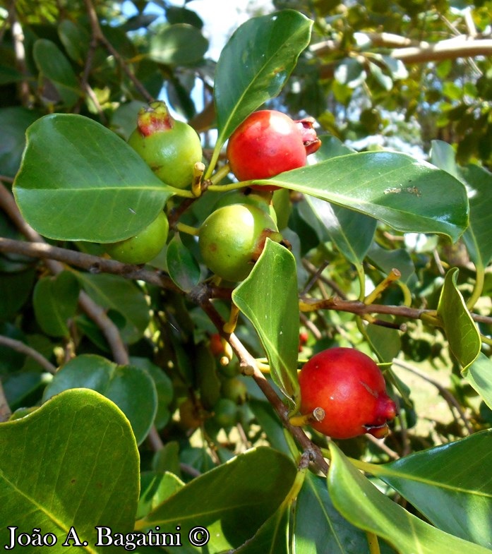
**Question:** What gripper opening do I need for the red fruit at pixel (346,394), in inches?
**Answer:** 1.0 inches

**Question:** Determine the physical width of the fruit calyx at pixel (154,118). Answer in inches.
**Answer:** 0.4 inches

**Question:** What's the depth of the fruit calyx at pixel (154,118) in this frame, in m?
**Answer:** 0.246 meters

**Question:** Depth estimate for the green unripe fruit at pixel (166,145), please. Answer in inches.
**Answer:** 9.7 inches

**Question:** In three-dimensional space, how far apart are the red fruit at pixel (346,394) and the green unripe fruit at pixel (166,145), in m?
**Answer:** 0.093 meters

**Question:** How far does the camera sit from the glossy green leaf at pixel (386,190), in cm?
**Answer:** 23.7 centimeters

